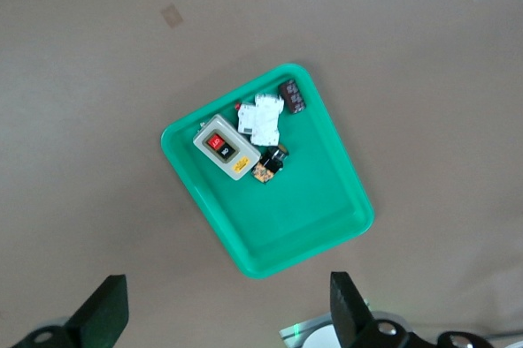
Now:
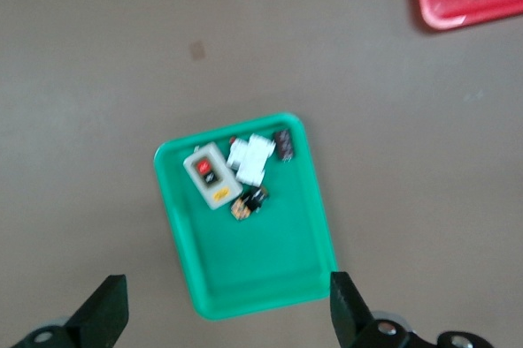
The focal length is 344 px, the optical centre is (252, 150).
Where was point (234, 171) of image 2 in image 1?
[248, 137]
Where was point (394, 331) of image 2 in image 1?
on the gripper
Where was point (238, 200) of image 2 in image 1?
[258, 163]
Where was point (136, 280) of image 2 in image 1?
[178, 261]
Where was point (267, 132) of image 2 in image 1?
[271, 87]
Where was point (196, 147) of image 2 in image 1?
[202, 123]
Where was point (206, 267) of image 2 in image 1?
[242, 233]
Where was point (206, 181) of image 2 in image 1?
[222, 155]
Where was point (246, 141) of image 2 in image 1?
[252, 103]
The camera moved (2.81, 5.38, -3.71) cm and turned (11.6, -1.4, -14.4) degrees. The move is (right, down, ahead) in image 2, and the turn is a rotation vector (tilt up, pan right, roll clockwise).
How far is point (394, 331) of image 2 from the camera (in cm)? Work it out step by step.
In image 1: it moves with the camera, so can't triangulate
Depth by eye ~ 10.1 cm
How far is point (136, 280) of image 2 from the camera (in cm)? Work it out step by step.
In image 1: (178, 261)
Lens distortion: small
Corrected for the turn = (178, 261) rotated by (-11.6, 1.4, 14.4) degrees = (144, 319)
Disparity in y = 319 - 280 = 39 px
Pixels from centre = 319 - 150 = 169 px
Depth = (focal length * move down - pixels from centre * move ahead) / disparity = (344 * 5.38 - 169 * (-3.71)) / 39 = (1850.72 - (-626.99)) / 39 = 2477.71 / 39 = 63.5 cm
